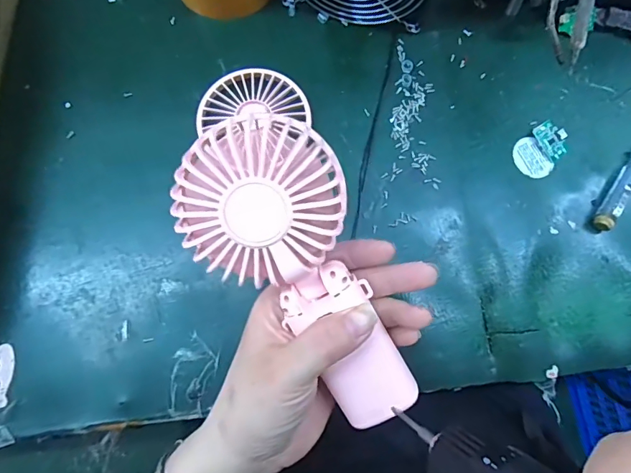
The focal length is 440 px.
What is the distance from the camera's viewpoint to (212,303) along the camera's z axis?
0.330 metres

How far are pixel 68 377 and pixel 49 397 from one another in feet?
0.055

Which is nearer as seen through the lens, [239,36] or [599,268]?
[599,268]

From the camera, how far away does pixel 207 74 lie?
35.7cm

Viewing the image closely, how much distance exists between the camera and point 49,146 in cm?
34.5

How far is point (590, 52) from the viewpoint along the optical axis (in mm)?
355

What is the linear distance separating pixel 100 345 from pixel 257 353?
0.140 meters

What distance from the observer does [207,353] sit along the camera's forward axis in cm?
32.3

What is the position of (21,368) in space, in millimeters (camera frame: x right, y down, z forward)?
(-205, 91, 324)

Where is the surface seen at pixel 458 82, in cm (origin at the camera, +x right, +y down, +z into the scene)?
(12.0, -12.9, 35.3)

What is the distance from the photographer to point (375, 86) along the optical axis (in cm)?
35.6

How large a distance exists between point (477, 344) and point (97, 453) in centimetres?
92.9

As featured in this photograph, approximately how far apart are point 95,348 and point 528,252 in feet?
1.049

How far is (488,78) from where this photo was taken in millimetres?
352

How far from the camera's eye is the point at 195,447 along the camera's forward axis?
277mm

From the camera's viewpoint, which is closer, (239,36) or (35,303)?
(35,303)

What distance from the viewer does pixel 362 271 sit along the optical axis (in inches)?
9.83

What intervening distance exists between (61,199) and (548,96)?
0.396 m

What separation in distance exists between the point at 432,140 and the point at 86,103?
0.920 ft

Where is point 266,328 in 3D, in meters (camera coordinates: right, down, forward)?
(-0.027, 0.050, 0.251)

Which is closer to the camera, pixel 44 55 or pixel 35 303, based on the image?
pixel 35 303
